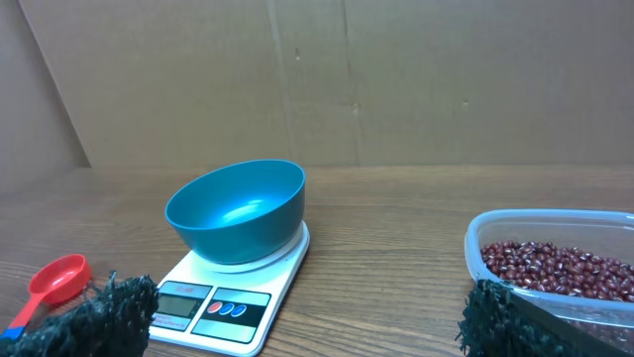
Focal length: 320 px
**Given a maximum fingertip travel of 500 mm, is the white scale located at x=221, y=298 out of reach of the gripper?
[A] No
[B] Yes**
[A] No

**In the photo, do the fingertips sit to the right or to the left of the blue bowl located at x=234, y=212?
[A] left
[B] right**
[B] right

**Judging by the image, which way, down or up, should the blue bowl located at x=234, y=212 go to reach the white scale located at x=221, y=298?
[A] up
[B] down**
[B] down

**Does 700 mm of forward motion undershoot the blue bowl located at x=234, y=212, in terms of where the gripper's fingertips end up?
[A] No
[B] Yes**
[A] No

